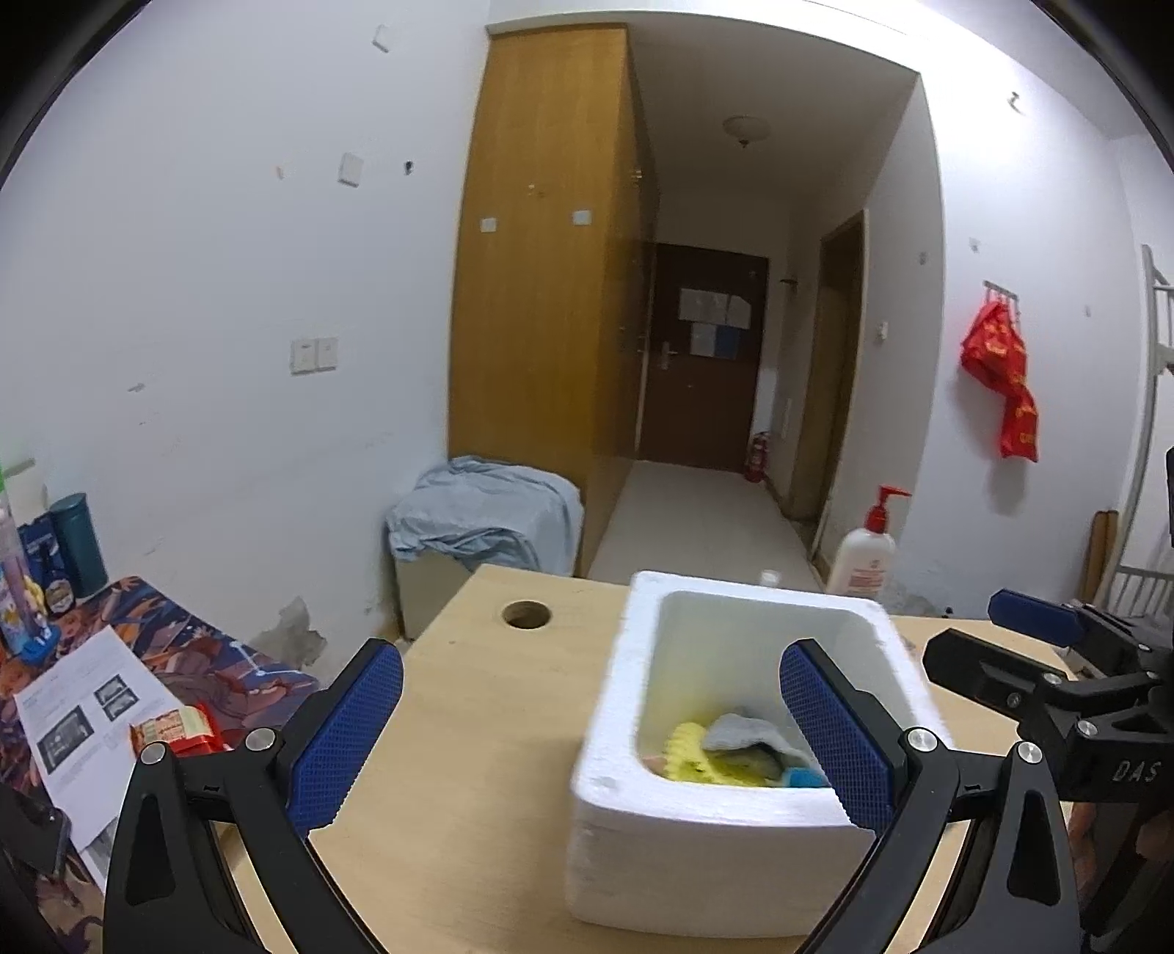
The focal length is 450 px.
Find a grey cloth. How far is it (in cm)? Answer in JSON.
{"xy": [478, 511], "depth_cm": 142.5}
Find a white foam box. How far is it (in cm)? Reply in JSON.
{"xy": [662, 856], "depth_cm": 13.7}
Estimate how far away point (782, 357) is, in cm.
355.7
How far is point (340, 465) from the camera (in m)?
1.13
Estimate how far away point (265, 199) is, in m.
0.61
